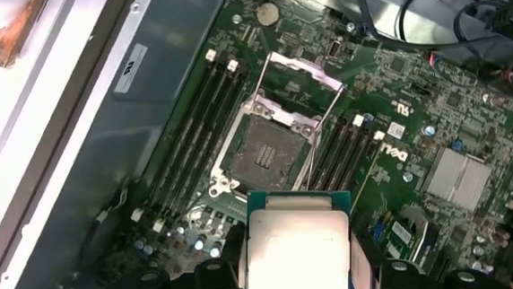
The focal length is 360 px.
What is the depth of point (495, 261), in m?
0.304
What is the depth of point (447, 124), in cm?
31.3
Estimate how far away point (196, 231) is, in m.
0.310
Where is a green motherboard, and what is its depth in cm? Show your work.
Position in the image: (424, 151)
Opposite edges: (170, 120), (490, 264)
Size in pixels = sqrt((490 - 170)^2 + (264 - 120)^2) = 351 px
Real size: about 30.6 cm
Depth = focal length * real size / size in pixels = 360 * 30.6 / 351 = 31.4 cm
